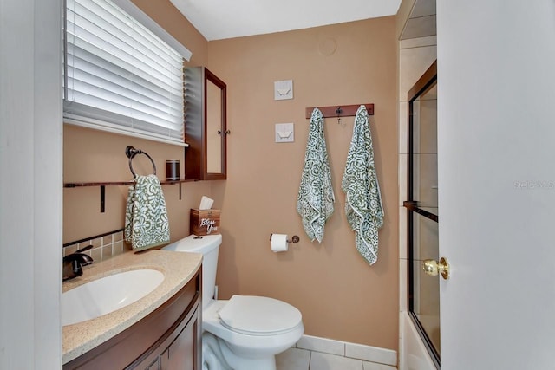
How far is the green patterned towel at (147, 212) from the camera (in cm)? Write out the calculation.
Edges: (139, 175), (149, 248)
Real size ≈ 35.8 cm
Apparent size = √((149 − 139)² + (248 − 175)²) = 74 px
Focal length ≈ 250 px
Depth = focal length × real size ÷ apparent size = 250 × 35.8 ÷ 74 = 120.9 cm
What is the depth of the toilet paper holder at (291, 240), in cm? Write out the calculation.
Edges: (269, 237), (300, 239)
Real size ≈ 22.9 cm
Apparent size = √((300 − 269)² + (239 − 237)²) = 31 px
Depth = focal length × real size ÷ apparent size = 250 × 22.9 ÷ 31 = 184.7 cm
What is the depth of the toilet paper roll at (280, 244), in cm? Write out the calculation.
Edges: (279, 233), (279, 252)
Real size ≈ 13.3 cm
Apparent size = 252 − 233 = 19 px
Depth = focal length × real size ÷ apparent size = 250 × 13.3 ÷ 19 = 175.0 cm
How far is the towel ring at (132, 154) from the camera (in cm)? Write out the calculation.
Edges: (127, 145), (136, 178)
Real size ≈ 17.0 cm
Apparent size = √((136 − 127)² + (178 − 145)²) = 34 px
Depth = focal length × real size ÷ apparent size = 250 × 17.0 ÷ 34 = 125.0 cm
